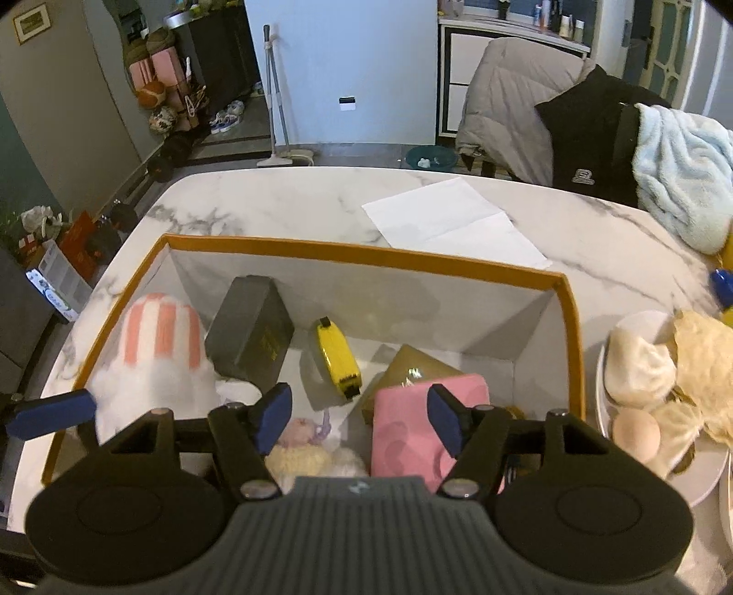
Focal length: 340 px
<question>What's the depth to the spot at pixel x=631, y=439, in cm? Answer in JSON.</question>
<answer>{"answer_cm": 18.1}</answer>
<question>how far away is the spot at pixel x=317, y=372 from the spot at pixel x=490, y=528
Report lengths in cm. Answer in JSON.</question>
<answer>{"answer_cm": 23.5}</answer>
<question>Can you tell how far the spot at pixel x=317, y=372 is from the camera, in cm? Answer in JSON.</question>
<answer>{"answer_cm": 27.1}</answer>
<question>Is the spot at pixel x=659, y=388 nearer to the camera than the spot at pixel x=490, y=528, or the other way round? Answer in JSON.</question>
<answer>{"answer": "spot at pixel x=490, y=528"}</answer>
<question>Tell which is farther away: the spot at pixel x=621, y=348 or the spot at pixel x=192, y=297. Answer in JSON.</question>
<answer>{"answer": "spot at pixel x=192, y=297"}</answer>
